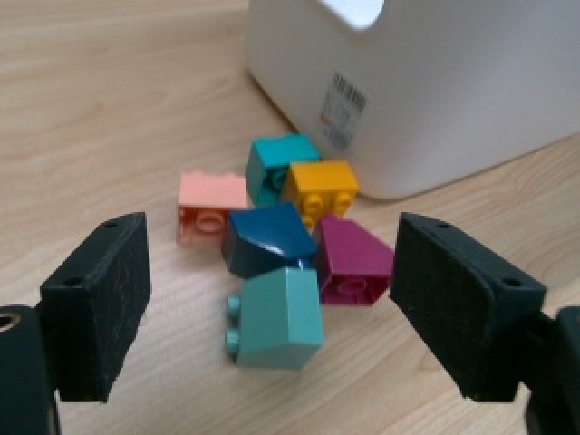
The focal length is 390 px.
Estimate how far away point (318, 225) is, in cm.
18.1
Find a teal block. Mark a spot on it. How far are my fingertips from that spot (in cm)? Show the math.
Where the fingertips would meet: pixel (267, 244), depth ~ 11.4 cm
Teal block: pixel (274, 151), depth ~ 20.3 cm
Ahead = object depth - fingertip depth = 20.3 - 11.4 = 8.9 cm
Right of the fingertips ~ 1.1 cm
Down from the fingertips ~ -4.2 cm
Distance = sqrt(ahead**2 + right**2 + down**2) = sqrt(8.9**2 + 1.1**2 + (-4.2)**2) = 9.9 cm
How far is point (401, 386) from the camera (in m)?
0.169
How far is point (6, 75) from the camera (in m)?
0.259
